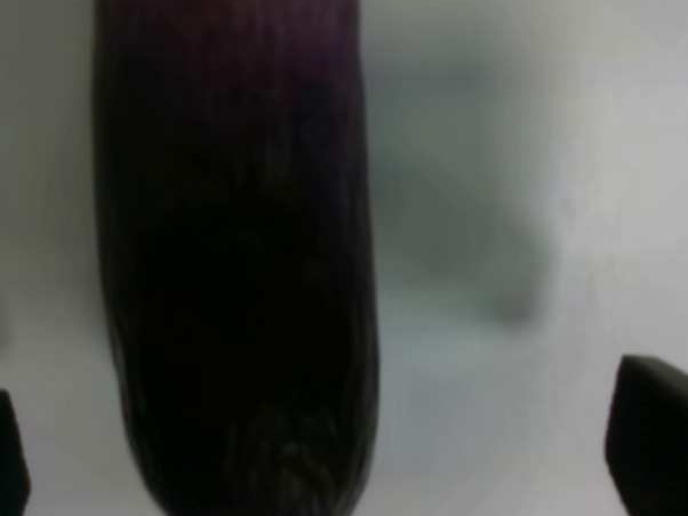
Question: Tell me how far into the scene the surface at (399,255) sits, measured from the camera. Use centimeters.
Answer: 13.9 centimeters.

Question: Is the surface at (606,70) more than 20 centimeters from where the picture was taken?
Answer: No.

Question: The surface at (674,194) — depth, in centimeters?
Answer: 13.8 centimeters.

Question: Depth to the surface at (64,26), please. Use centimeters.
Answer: 11.6 centimeters.

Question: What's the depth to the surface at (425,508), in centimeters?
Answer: 17.0 centimeters.

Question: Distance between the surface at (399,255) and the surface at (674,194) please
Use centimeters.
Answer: 5.5 centimeters.

